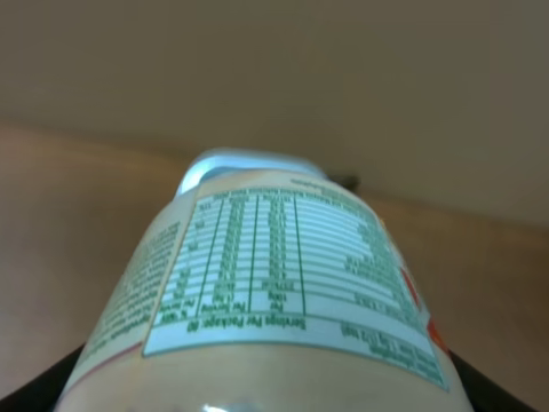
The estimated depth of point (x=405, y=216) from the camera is 0.358 meters.
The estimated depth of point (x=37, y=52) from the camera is 0.206 meters.
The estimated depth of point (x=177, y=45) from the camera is 0.206 meters.
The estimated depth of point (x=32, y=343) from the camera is 0.200 meters.
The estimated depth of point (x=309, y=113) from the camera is 0.254 meters.
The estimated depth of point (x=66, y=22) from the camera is 0.192 meters.
